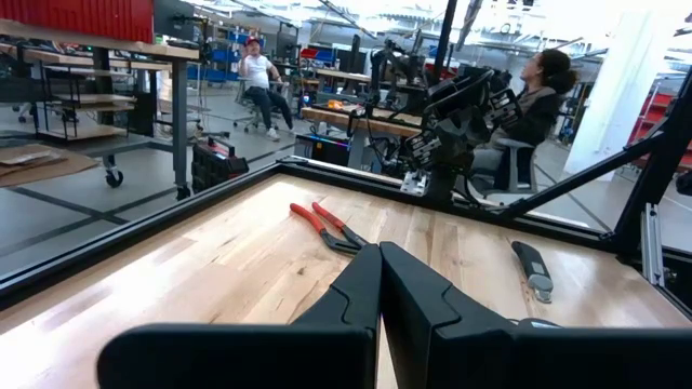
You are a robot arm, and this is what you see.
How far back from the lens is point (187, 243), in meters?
Point (187, 243) sits about 0.475 m away.
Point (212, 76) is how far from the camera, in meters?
Approximately 5.262 m.
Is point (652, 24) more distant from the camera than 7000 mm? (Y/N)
N
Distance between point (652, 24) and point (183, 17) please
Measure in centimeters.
Just about 539.7 cm.
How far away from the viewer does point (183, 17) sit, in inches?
That's 157.5 in.
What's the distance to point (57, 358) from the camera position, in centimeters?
28.1 cm, roughly.
